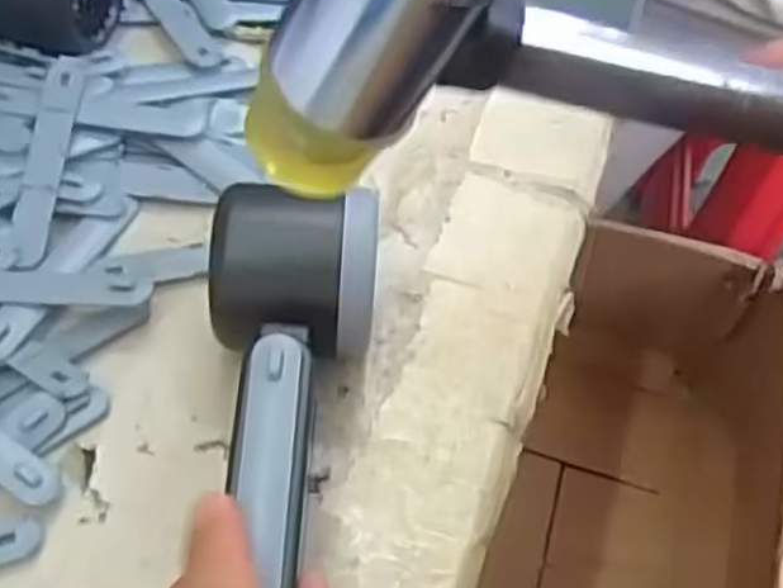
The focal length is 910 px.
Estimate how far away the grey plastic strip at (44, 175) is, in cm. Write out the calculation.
Opposite edges: (70, 57), (20, 268)
True size ≈ 8.6 cm
Apparent size = √((70 - 20)² + (268 - 57)²) = 217 px
Distance from the camera = focal length × true size / apparent size = 910 × 8.6 / 217 = 36.1 cm
